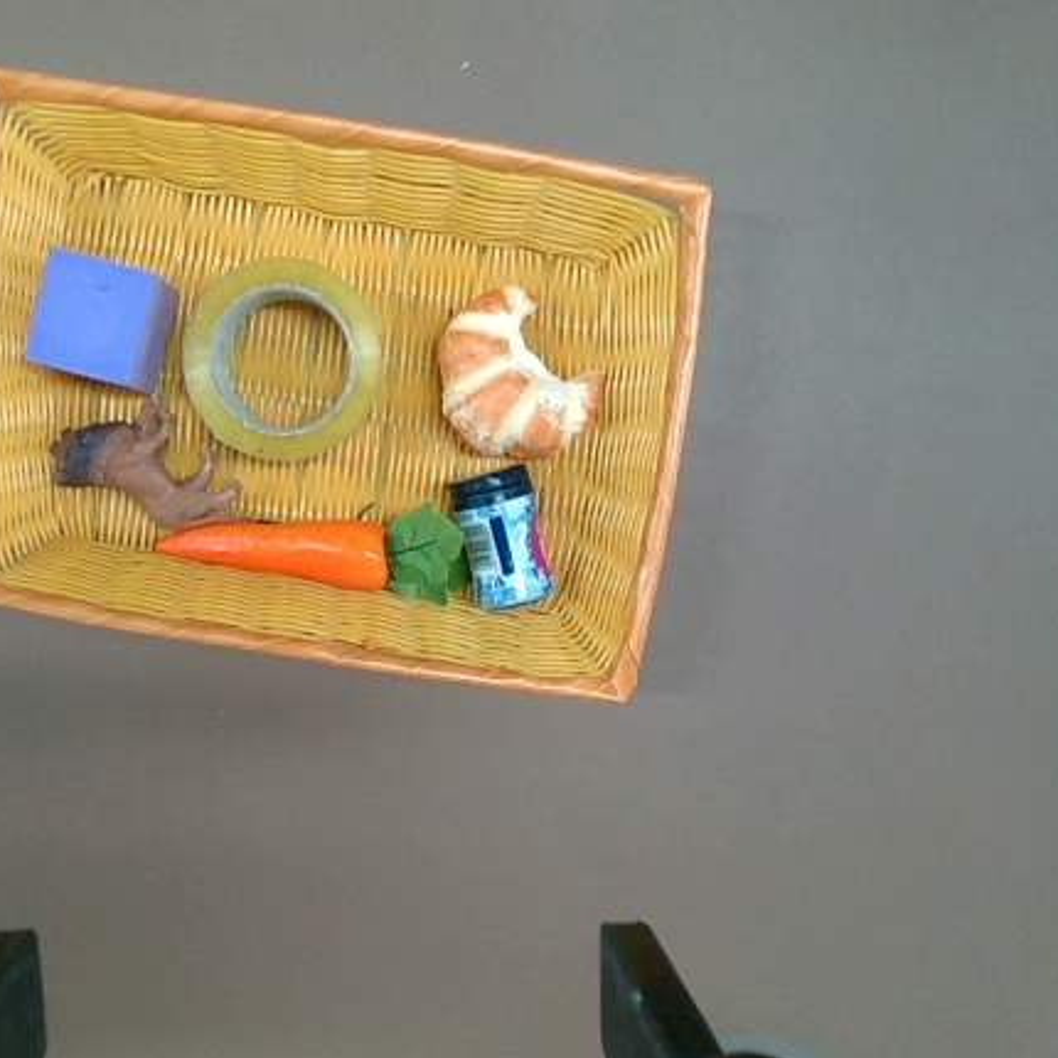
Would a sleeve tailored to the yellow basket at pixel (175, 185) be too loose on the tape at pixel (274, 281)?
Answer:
yes
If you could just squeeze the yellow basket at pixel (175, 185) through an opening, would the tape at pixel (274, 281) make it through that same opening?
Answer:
yes
